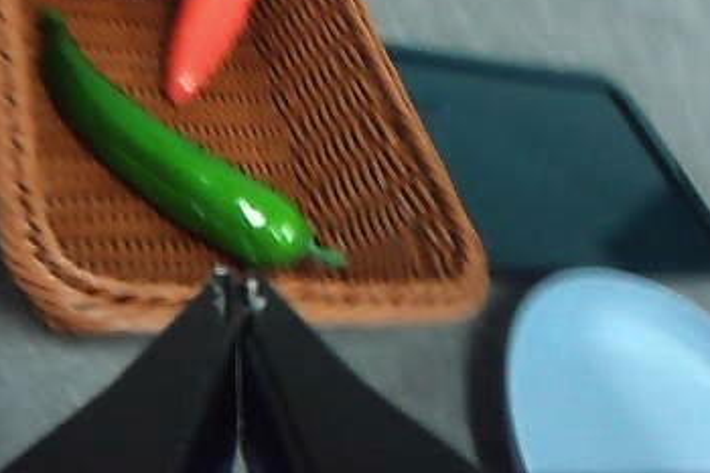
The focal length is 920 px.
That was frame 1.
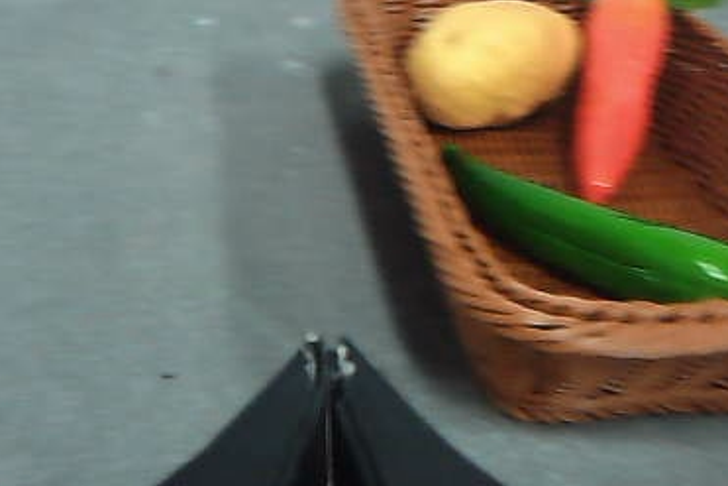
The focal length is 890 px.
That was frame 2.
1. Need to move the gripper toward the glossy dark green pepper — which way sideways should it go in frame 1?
left
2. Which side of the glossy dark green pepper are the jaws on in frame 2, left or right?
left
